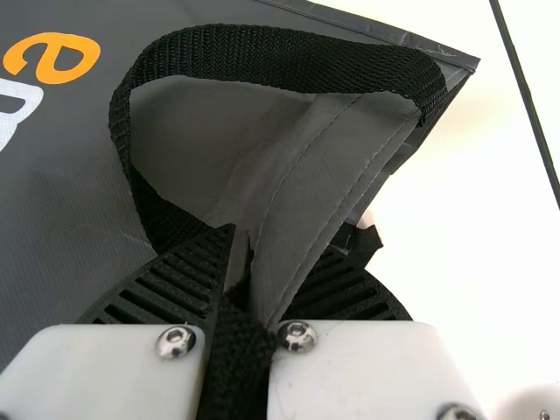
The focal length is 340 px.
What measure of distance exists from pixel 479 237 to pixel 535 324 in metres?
0.084

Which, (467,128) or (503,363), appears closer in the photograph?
(503,363)

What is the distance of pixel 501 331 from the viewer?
285 mm

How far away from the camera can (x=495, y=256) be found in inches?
12.17

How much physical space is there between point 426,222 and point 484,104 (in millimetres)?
194

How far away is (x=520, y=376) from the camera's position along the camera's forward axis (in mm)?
272

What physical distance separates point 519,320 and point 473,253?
0.065 meters

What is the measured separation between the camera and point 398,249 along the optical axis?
30.1 centimetres

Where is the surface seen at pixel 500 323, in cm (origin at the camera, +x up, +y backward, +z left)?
(-10.1, -28.7, -18.7)

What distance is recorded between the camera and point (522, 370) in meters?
0.275

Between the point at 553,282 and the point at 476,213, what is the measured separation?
0.089m

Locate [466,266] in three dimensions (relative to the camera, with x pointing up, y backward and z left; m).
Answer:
(-0.055, -0.302, -0.166)

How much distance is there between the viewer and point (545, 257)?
318 mm

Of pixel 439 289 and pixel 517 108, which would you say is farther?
pixel 517 108

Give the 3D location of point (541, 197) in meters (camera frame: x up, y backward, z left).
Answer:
(0.008, -0.348, -0.269)

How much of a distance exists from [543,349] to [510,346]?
3.0 cm

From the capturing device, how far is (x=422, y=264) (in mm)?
297

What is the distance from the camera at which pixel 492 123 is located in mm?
391

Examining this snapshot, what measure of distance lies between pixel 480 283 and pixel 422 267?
2.12 inches

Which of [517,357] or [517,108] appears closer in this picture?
[517,357]

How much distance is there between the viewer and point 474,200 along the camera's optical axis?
33.3 cm
